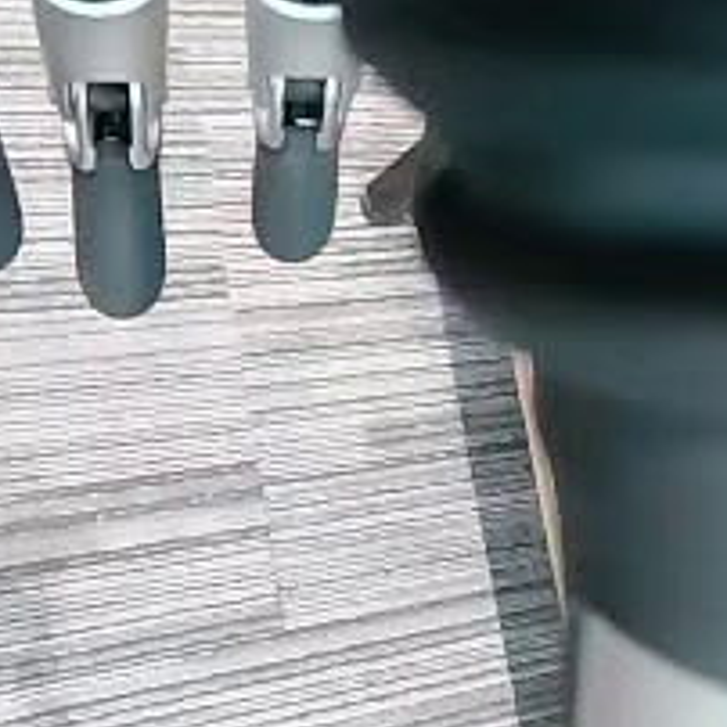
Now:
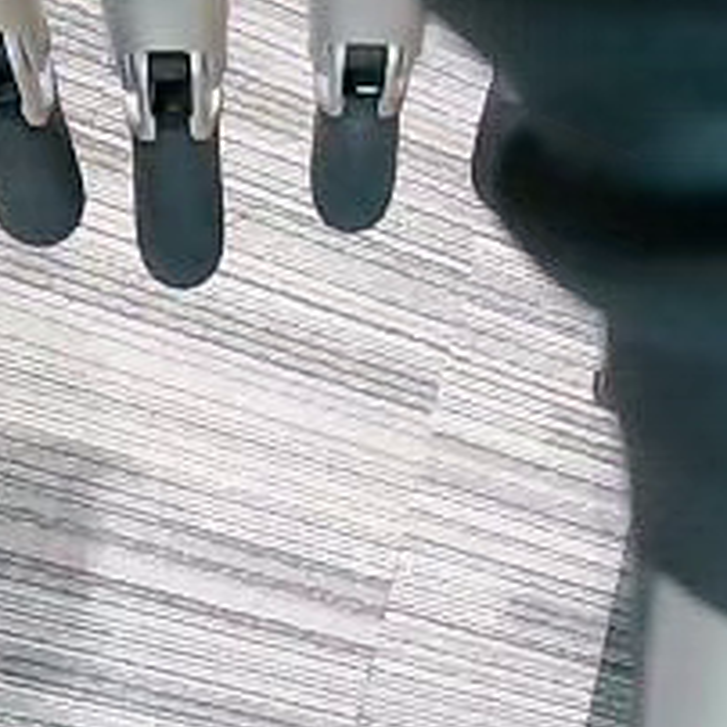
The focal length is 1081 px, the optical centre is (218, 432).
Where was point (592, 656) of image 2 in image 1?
[459, 448]
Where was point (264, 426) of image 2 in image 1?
[78, 368]
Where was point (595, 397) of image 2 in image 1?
[367, 215]
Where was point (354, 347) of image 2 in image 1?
hidden
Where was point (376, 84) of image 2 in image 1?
moved
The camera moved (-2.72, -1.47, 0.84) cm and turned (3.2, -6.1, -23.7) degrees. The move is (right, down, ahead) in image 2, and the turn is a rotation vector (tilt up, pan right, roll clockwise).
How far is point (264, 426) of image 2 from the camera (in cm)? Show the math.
Same point in image 1: (78, 368)
Lens distortion: small
Without the rotation = (78, 368) rotated by (-3.2, 6.1, 23.7) degrees = (216, 400)
Disparity in x = 216 − 264 = -48 px
Pixels from centre = 216 − 218 = -2 px
Depth = (focal length × move right − pixels from centre × move ahead) ÷ disparity = (1081 × (-2.72) − (-2) × 0.84) ÷ (-48) = (-2940.32 − (-1.68)) ÷ (-48) = -2938.64 ÷ (-48) = 61.2 cm
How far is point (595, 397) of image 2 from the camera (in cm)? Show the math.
Same point in image 1: (367, 215)
Lens distortion: small
Without the rotation = (367, 215) rotated by (-3.2, 6.1, 23.7) degrees = (546, 374)
Disparity in x = 546 − 595 = -49 px
Pixels from centre = 546 − 218 = 328 px
Depth = (focal length × move right − pixels from centre × move ahead) ÷ disparity = (1081 × (-2.72) − 328 × 0.84) ÷ (-49) = (-2940.32 − 275.52) ÷ (-49) = -3215.84 ÷ (-49) = 65.6 cm
